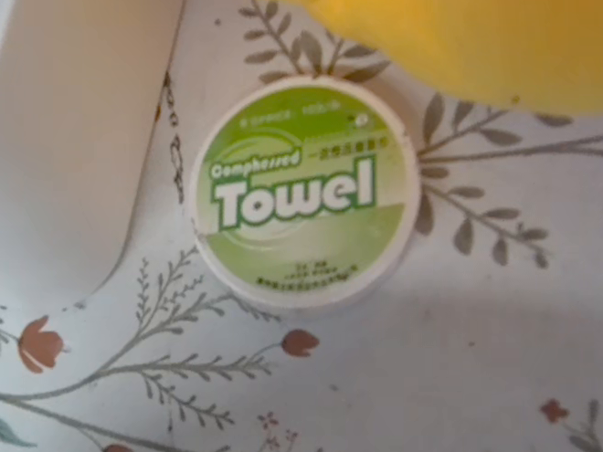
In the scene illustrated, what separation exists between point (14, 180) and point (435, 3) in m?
0.066

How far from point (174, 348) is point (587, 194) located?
8.7cm

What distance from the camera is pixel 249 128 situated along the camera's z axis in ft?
0.433

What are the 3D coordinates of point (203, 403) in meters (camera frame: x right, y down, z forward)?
(-0.021, 0.035, 0.124)

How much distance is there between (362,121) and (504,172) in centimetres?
3.1

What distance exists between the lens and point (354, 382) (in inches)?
4.89

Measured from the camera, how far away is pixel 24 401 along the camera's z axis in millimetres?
126

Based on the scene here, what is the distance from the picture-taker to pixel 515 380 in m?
0.123

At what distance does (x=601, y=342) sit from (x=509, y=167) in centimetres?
3.7

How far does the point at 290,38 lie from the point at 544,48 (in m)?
0.082

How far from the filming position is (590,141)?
139mm

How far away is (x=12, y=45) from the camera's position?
3.38 inches

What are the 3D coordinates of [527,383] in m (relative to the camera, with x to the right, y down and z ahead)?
(0.041, 0.029, 0.123)

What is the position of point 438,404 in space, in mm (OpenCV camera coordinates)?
(25, 33, 122)

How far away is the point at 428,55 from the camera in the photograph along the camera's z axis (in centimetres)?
11.4

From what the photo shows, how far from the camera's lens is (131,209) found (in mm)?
136

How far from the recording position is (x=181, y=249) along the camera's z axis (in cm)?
13.6

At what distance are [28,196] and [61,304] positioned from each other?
1.56 inches
